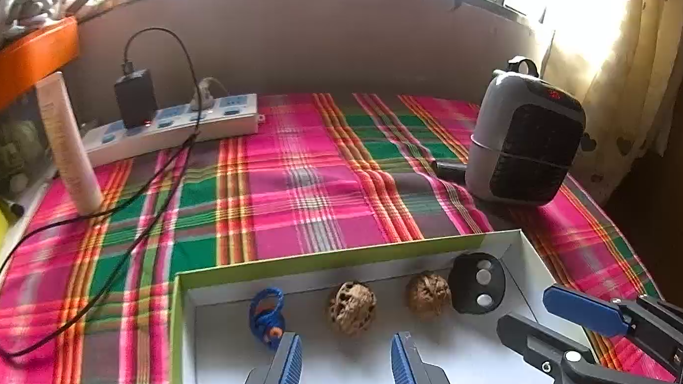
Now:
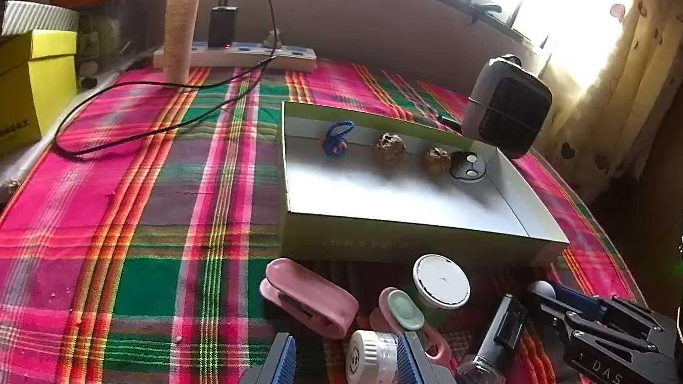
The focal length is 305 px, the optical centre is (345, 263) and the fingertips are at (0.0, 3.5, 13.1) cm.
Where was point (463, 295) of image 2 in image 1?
out of view
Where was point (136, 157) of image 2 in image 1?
[55, 366]
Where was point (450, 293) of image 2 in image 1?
out of view
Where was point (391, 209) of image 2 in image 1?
out of view
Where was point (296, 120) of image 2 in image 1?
[208, 289]
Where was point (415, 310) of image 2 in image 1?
out of view
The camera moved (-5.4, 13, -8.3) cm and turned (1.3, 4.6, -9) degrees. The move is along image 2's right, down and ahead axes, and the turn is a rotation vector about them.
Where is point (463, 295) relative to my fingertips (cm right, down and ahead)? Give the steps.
Same point in image 1: out of view, so can't triangulate
Depth by eye ≈ 15.0 cm
Right of the camera ≈ 6.2 cm
Down from the camera ≈ 1.7 cm
From the fingertips = (right, down, depth) - fingertips = (6.2, 1.7, 15.0) - (0.0, 3.5, 13.1) = (6.2, -1.8, 1.9) cm
Would closing now pinch that exact spot? no
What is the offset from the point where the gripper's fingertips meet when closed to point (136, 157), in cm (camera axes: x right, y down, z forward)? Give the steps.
Same point in image 1: (55, 366)
Lens distortion: too large to triangulate
Depth by eye ≈ 19.5 cm
Right of the camera ≈ -17.1 cm
Down from the camera ≈ -8.7 cm
From the fingertips = (right, down, depth) - fingertips = (-17.1, -8.7, 19.5) - (0.0, 3.5, 13.1) = (-17.1, -12.2, 6.4) cm
Would closing now pinch that exact spot? no
